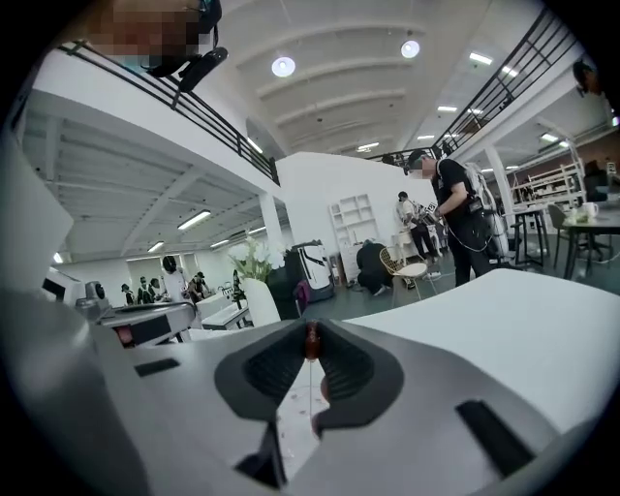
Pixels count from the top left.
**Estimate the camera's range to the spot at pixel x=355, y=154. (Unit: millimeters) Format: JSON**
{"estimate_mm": 8128}

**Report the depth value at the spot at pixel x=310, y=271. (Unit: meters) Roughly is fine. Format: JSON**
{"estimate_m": 2.58}

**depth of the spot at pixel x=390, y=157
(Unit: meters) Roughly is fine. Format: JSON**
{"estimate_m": 5.21}

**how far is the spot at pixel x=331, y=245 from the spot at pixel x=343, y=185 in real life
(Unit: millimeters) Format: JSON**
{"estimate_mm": 1648}

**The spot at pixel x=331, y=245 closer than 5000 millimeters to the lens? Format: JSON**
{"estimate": true}

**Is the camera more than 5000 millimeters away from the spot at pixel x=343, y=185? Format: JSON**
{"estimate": false}

